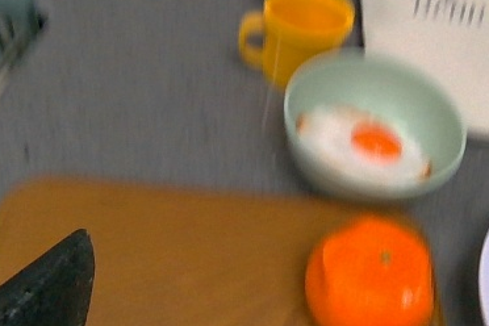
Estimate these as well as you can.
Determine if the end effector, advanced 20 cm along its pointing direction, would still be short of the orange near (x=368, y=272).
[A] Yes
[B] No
[B] No
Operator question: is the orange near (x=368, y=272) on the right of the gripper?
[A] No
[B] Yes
[B] Yes
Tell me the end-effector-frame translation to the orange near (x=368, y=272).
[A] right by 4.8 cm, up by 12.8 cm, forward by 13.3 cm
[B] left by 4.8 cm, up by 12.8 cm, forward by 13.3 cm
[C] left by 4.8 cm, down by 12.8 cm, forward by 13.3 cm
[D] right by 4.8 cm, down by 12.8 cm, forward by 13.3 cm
[D] right by 4.8 cm, down by 12.8 cm, forward by 13.3 cm
